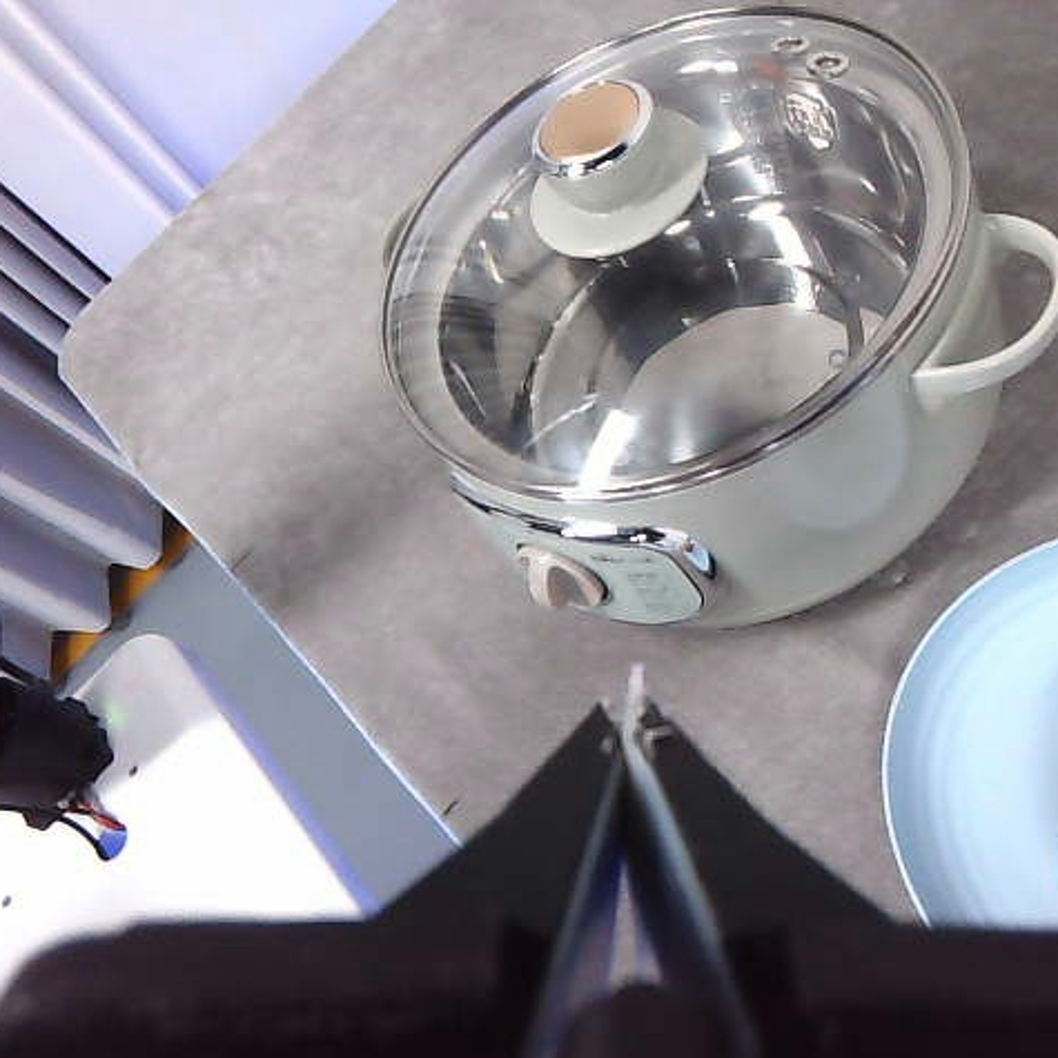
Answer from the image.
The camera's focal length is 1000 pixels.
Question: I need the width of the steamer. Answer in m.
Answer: 0.231 metres

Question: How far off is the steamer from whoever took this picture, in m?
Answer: 0.350 metres

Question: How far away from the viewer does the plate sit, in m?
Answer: 0.393 metres

